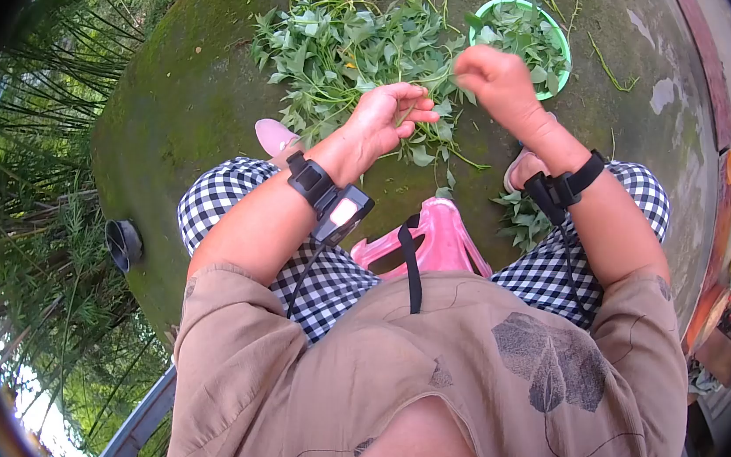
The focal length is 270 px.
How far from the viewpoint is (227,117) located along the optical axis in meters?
0.764

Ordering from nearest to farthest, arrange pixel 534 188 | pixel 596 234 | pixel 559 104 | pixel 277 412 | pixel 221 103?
pixel 277 412
pixel 596 234
pixel 534 188
pixel 559 104
pixel 221 103

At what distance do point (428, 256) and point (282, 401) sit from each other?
424mm

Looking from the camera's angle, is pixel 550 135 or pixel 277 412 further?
pixel 550 135

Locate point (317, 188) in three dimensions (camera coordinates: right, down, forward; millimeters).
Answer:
(-51, -41, 279)

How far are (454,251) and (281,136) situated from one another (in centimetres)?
53.4

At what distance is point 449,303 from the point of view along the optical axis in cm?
28.6

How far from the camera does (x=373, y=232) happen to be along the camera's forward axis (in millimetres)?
793

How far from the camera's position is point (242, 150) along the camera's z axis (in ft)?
2.672

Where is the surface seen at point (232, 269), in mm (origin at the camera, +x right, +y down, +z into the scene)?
(-134, 42, 249)

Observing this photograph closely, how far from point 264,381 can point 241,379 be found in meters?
0.021

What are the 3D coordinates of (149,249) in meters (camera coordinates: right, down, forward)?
(-1.176, 0.125, 1.125)

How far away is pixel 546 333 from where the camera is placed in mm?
201

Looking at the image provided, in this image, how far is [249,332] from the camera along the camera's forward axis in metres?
0.207

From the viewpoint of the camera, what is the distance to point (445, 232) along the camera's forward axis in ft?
1.902

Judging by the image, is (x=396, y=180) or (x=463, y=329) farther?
(x=396, y=180)

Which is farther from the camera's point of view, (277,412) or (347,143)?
(347,143)

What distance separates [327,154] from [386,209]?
492mm

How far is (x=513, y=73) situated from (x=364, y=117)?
0.176m

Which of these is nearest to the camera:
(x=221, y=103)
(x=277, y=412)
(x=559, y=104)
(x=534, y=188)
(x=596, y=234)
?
(x=277, y=412)

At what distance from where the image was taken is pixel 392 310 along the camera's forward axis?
0.982 ft

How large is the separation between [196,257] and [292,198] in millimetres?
125

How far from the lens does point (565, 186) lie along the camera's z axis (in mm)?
233
